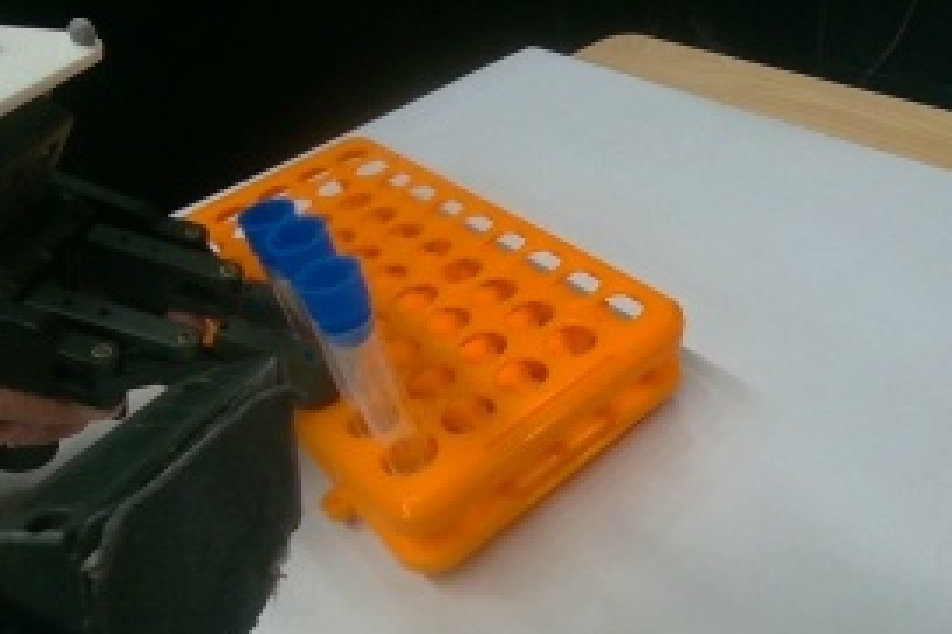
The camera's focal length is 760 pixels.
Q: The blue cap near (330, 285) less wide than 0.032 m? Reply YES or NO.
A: YES.
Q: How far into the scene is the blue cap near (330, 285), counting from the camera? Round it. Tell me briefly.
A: Approximately 0.19 m.
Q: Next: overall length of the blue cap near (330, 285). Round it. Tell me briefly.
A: Around 0.02 m, longest side.
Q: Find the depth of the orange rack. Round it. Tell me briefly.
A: About 0.27 m from the camera.
